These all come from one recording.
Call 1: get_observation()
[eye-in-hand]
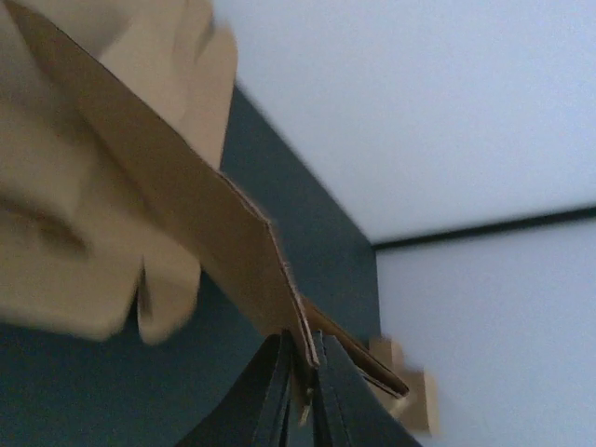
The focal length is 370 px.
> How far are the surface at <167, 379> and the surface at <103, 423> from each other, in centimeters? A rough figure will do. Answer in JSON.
{"answer_cm": 6}
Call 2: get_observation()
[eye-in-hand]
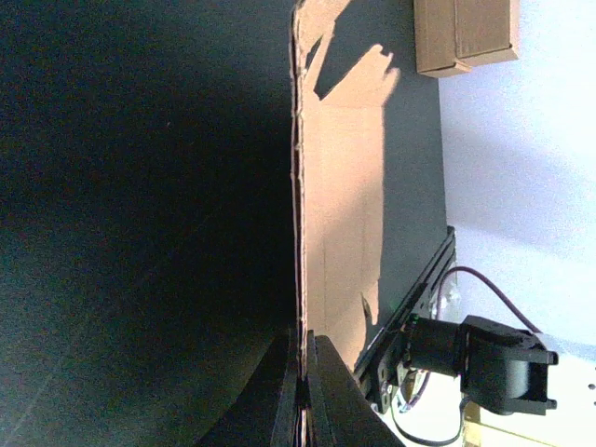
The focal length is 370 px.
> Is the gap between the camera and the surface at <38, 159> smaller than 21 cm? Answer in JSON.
{"answer": true}
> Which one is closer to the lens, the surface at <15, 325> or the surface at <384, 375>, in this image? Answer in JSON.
{"answer": "surface at <15, 325>"}
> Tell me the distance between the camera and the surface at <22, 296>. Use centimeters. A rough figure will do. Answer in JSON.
{"answer_cm": 13}
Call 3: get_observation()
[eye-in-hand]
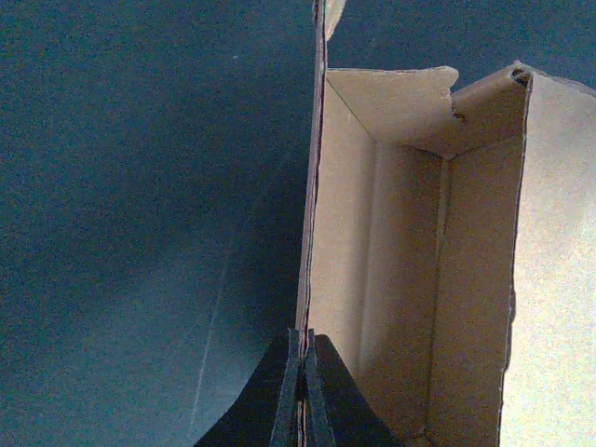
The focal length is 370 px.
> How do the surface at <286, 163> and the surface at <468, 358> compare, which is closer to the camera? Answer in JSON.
{"answer": "surface at <468, 358>"}
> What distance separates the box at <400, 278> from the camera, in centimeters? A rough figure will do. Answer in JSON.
{"answer_cm": 20}
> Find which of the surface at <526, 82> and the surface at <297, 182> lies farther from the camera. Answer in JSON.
{"answer": "surface at <297, 182>"}
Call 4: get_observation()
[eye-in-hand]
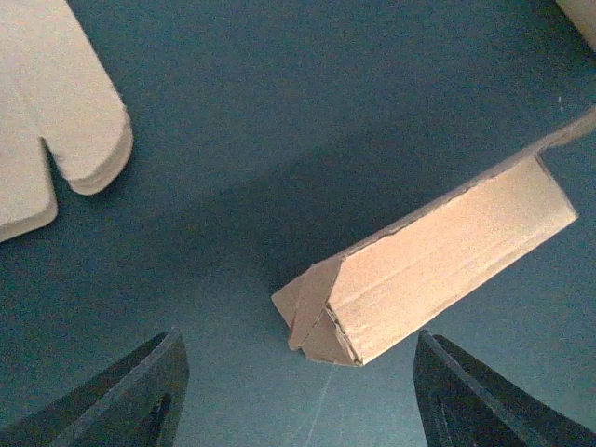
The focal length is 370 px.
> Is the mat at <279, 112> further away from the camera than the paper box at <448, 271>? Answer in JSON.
{"answer": true}
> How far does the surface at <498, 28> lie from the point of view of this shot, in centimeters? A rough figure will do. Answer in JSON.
{"answer_cm": 42}
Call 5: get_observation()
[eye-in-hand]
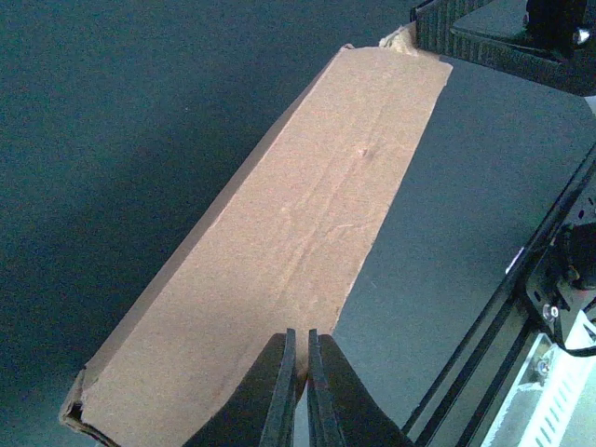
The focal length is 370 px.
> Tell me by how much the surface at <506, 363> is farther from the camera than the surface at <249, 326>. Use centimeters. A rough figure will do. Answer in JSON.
{"answer_cm": 19}
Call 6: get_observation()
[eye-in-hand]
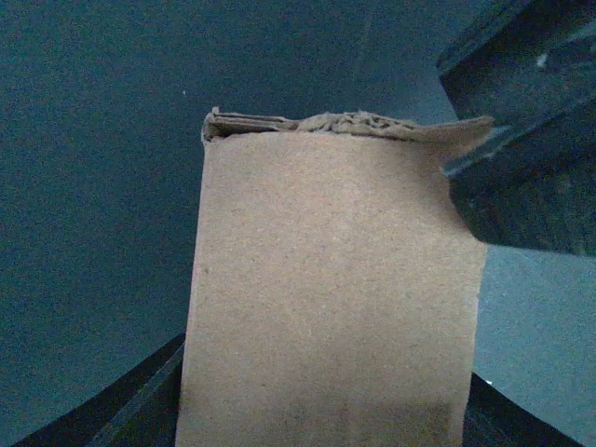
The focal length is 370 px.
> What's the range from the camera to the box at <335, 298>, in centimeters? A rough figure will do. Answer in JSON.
{"answer_cm": 7}
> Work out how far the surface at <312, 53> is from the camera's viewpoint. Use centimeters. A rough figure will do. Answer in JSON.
{"answer_cm": 16}
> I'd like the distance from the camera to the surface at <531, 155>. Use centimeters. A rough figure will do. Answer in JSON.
{"answer_cm": 4}
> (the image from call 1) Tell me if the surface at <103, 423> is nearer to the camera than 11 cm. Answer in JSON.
{"answer": false}
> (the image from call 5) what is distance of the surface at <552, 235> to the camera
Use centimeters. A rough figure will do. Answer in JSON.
{"answer_cm": 37}
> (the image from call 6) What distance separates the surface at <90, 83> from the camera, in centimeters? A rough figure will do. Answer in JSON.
{"answer_cm": 15}
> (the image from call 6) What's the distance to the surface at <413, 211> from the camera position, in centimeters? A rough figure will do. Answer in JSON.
{"answer_cm": 7}
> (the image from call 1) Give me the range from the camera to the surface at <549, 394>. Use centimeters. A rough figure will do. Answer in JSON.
{"answer_cm": 73}
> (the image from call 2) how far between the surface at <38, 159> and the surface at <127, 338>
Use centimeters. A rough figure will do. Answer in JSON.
{"answer_cm": 8}
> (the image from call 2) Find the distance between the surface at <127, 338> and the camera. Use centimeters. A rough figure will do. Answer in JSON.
{"answer_cm": 16}
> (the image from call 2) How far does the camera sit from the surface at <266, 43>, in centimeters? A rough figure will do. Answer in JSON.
{"answer_cm": 23}
